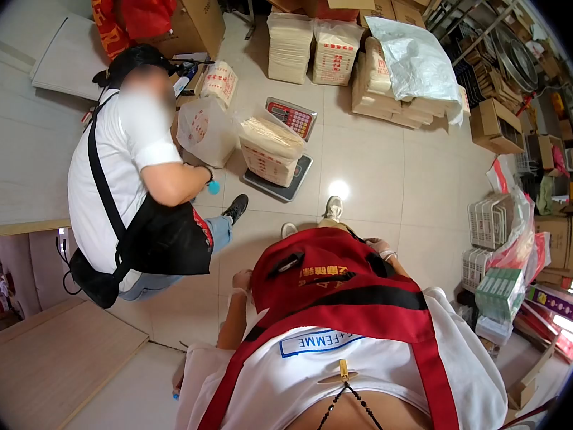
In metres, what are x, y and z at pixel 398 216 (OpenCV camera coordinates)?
(0.777, 0.009, 1.381)

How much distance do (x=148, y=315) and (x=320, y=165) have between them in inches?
68.15

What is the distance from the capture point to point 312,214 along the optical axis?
1360 mm

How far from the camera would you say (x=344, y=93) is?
135.4cm

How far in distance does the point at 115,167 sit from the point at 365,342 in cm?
56.9

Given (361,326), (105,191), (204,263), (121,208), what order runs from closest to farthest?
(361,326) → (105,191) → (121,208) → (204,263)

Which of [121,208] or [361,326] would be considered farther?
[121,208]

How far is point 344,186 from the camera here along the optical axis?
135.0 centimetres

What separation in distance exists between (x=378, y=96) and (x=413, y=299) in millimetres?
1217

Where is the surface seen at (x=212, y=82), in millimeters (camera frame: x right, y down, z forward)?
(-441, -818, 1122)

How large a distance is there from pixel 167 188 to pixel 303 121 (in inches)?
28.77

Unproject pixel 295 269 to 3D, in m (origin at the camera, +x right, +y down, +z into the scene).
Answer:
(0.020, 0.124, 0.487)

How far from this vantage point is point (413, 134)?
1.394 m

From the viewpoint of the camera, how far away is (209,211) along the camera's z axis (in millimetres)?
1348

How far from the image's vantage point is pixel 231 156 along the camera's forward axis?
1360mm

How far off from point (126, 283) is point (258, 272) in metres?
0.359

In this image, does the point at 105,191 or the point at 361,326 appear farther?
the point at 105,191

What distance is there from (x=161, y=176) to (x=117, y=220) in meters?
0.167

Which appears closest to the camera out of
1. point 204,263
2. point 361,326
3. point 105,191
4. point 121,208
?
point 361,326

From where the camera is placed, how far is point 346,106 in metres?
1.357

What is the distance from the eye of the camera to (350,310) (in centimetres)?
20.4

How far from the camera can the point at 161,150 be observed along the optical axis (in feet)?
1.337
